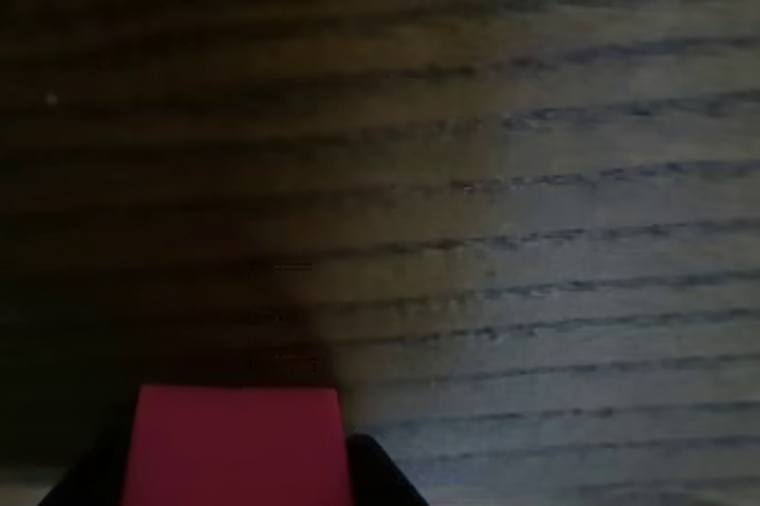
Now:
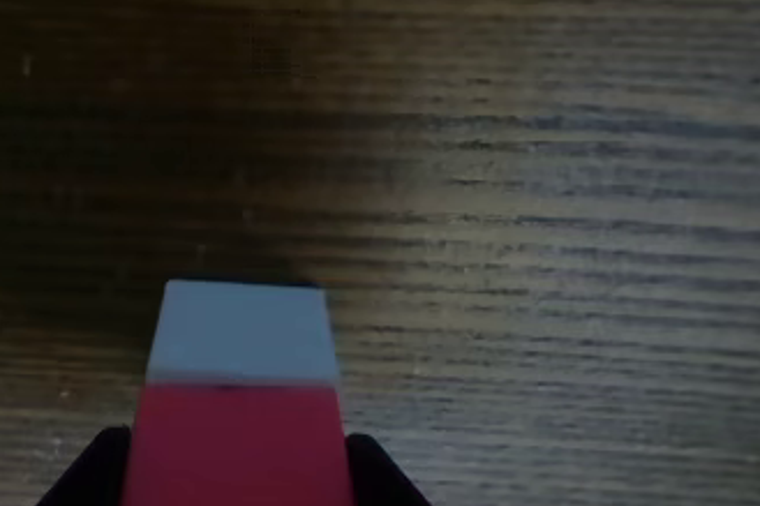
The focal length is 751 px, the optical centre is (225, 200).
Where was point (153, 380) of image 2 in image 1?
moved
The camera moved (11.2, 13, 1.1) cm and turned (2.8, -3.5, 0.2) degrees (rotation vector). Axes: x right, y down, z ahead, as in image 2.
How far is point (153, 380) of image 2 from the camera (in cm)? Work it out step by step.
In image 1: it moved, so can't triangulate
Depth by eye ≈ 9.4 cm
